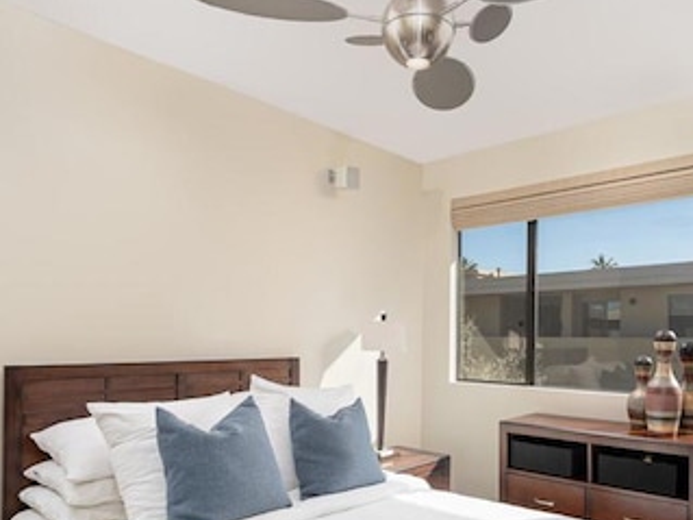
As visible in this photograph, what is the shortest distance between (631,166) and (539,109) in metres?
0.61

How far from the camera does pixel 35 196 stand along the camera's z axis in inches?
100

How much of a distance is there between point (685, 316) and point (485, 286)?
1.39 m

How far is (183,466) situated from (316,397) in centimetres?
87

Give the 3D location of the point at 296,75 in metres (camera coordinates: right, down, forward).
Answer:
(-0.23, -0.88, 3.04)

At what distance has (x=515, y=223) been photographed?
3.90 m

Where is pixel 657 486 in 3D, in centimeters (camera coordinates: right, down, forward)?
(150, 109, 253)

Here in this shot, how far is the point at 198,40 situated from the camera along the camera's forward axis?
9.06 feet

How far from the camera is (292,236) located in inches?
136

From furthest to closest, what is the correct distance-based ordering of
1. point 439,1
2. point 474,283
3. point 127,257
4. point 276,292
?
point 474,283 > point 276,292 > point 127,257 > point 439,1

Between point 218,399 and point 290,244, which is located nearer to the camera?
point 218,399

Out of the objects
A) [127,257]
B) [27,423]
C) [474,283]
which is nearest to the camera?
[27,423]

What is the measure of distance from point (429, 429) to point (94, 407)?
98.7 inches

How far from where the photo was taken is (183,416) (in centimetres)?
234

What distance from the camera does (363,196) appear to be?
3.92m

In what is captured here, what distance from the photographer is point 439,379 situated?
13.4ft

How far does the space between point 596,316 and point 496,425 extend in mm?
975

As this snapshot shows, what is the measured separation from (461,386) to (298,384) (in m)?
1.27

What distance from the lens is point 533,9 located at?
2375 mm

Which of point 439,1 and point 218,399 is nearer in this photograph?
point 439,1

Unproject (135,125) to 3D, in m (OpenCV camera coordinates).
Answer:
(-0.95, -0.59, 2.87)

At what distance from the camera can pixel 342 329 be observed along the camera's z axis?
3.67m

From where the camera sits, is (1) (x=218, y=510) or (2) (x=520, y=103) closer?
(1) (x=218, y=510)
